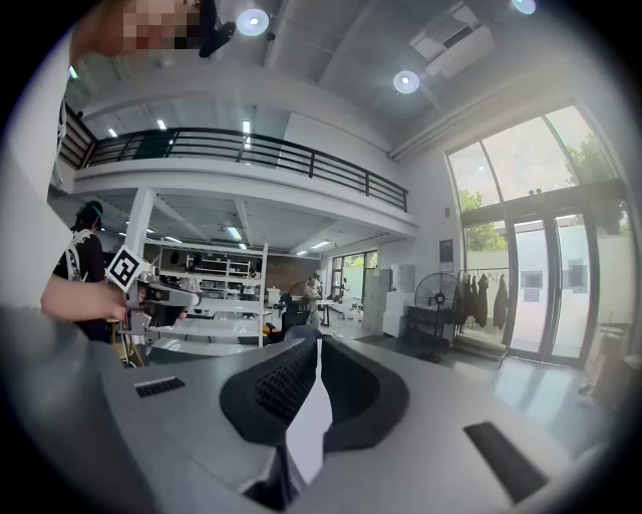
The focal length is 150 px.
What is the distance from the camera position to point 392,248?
4195mm

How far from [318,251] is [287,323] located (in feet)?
12.420

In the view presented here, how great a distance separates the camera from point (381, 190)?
3.494 metres

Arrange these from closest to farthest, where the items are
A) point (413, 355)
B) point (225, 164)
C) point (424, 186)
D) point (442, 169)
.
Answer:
point (225, 164) → point (413, 355) → point (442, 169) → point (424, 186)

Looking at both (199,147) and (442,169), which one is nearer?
(199,147)

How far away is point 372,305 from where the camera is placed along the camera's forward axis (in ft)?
13.335

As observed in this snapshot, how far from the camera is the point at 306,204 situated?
239.2cm

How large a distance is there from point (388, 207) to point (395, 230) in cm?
54.6

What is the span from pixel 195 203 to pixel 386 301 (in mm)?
5106

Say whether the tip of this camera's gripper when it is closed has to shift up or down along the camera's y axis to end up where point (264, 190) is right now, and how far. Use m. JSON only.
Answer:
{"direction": "up", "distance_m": 1.150}

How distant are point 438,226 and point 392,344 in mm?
2829

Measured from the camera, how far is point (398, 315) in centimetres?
313.5

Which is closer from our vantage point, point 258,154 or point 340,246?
point 258,154

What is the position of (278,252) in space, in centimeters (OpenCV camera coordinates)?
(-160.4, -32.7, 557.0)

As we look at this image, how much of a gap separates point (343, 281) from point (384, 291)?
2.267m

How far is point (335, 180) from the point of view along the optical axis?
292.2 centimetres

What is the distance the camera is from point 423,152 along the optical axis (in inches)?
124.95

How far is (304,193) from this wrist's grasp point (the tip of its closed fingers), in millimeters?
2586

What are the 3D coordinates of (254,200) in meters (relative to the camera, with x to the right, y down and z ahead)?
(-1.049, -0.962, 2.172)

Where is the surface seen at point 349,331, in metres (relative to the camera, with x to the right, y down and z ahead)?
(0.826, 2.027, 4.057)

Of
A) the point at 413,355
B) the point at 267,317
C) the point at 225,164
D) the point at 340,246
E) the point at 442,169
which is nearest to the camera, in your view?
the point at 225,164

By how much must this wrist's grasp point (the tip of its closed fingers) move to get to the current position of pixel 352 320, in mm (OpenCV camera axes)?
(1134, 2062, 4978)

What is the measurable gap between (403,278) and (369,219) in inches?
66.42

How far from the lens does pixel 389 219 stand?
10.210 feet

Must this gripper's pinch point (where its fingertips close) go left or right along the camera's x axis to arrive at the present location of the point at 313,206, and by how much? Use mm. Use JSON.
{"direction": "left", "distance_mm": 116}

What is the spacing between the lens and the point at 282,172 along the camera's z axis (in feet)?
7.063
